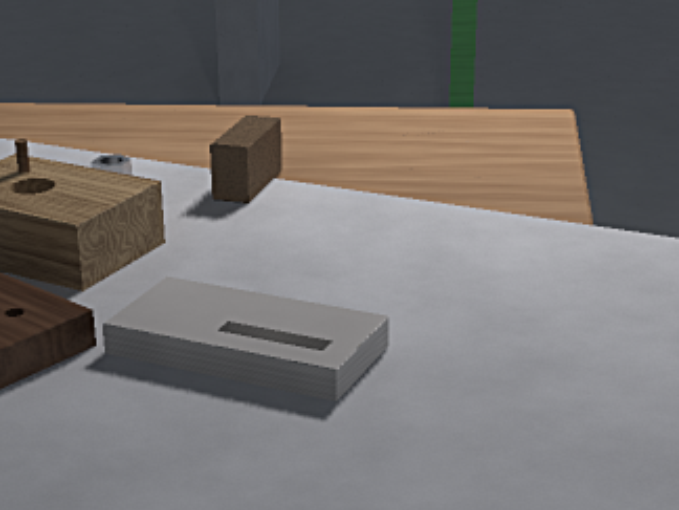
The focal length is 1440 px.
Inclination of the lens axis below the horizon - 23 degrees
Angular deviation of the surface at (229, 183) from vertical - 0 degrees
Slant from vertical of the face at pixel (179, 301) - 90 degrees
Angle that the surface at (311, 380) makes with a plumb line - 0 degrees
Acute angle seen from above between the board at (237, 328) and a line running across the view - 24 degrees
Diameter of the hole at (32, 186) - 22 millimetres
